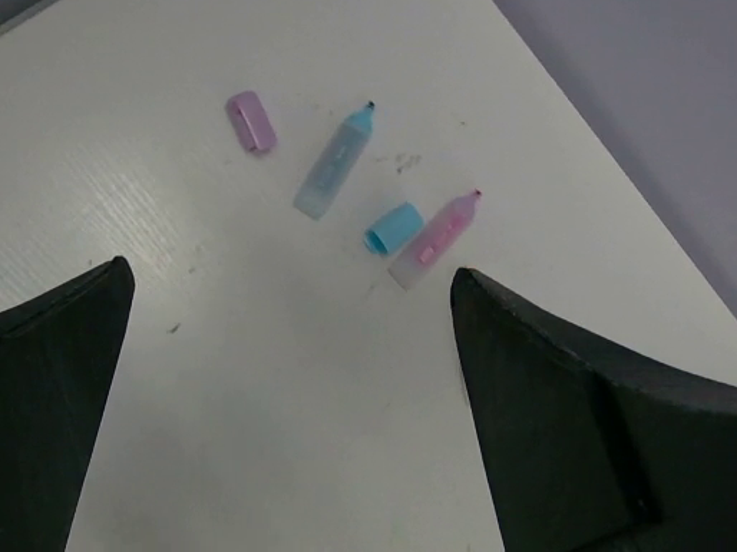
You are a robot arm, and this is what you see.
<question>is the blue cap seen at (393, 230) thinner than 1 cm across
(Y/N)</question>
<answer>N</answer>
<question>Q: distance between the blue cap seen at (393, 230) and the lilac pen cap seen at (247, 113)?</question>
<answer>13.7 cm</answer>
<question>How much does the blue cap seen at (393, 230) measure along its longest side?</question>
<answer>4.7 cm</answer>
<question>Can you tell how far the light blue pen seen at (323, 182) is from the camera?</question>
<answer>42.3 cm</answer>
